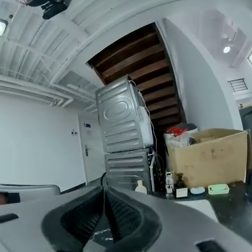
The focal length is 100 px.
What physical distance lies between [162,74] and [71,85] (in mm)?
1828

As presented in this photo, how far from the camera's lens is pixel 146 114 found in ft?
3.720

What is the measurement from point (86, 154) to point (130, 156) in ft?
6.614

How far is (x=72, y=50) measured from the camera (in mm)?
1213

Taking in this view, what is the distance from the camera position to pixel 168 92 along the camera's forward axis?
6.393 feet

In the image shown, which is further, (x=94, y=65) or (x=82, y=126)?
(x=82, y=126)

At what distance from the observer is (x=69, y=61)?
1229 mm

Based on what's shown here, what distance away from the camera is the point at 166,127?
2.575 metres

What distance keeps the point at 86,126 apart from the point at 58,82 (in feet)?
5.176

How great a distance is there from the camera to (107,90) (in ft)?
3.814

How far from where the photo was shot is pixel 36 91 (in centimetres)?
142.0

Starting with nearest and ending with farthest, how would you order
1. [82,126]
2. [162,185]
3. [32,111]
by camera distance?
[162,185] < [32,111] < [82,126]

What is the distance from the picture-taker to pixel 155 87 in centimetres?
194.2

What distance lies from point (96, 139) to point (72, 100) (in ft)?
4.935

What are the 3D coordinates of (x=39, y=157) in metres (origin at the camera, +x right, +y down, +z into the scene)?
(-1.735, 0.616, 1.389)

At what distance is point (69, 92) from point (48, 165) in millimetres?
1785

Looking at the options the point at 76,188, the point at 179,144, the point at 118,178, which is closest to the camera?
the point at 179,144

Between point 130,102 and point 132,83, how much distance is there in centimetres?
29.0

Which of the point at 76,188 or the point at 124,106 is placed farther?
the point at 76,188

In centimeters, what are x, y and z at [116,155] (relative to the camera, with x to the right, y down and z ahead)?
(-10.2, 32.4, 101.9)

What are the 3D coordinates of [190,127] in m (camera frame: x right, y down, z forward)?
(0.932, 0.004, 1.338)

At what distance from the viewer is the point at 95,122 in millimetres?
3300
